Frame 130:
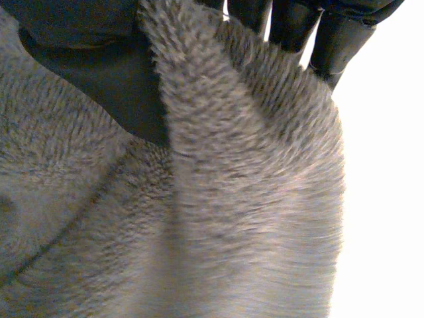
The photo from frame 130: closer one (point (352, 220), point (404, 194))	Point (404, 194)
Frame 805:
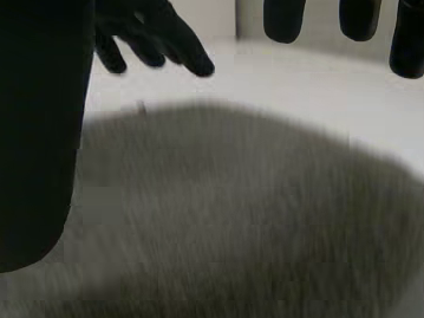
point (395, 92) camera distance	59.4 cm
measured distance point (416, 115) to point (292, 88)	17.2 cm
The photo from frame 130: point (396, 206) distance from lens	54.0 cm
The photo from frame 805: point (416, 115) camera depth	51.9 cm
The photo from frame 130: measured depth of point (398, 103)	54.2 cm
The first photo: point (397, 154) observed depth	54.1 cm
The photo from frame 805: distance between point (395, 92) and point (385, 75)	8.3 cm
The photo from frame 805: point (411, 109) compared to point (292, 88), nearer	Point (411, 109)
